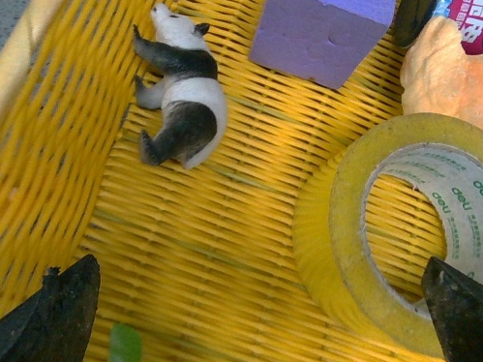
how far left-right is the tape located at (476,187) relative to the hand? right by 11.6cm
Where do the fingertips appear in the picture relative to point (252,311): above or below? above
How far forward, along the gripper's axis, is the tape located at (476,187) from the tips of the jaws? 8.8cm
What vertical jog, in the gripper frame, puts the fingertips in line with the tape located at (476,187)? down by 2.2cm
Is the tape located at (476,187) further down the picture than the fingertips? no
